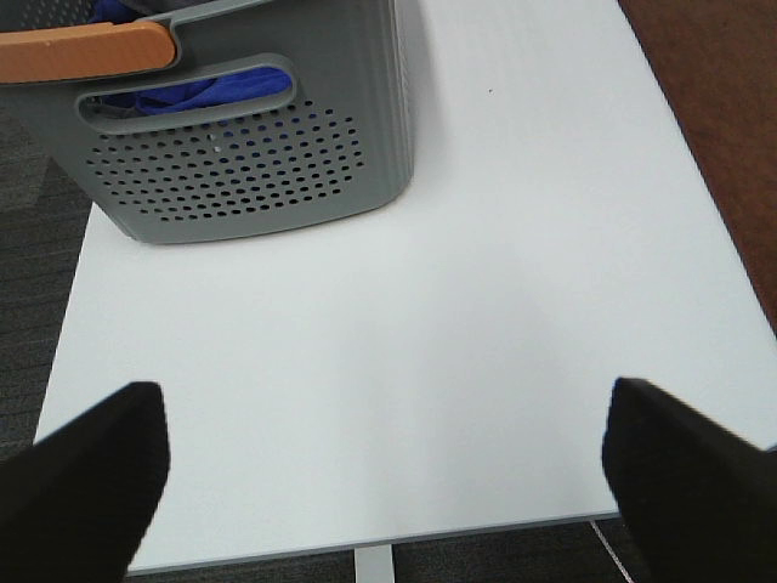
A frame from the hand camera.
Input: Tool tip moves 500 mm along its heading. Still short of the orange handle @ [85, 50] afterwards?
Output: nope
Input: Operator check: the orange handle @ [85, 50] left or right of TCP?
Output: left
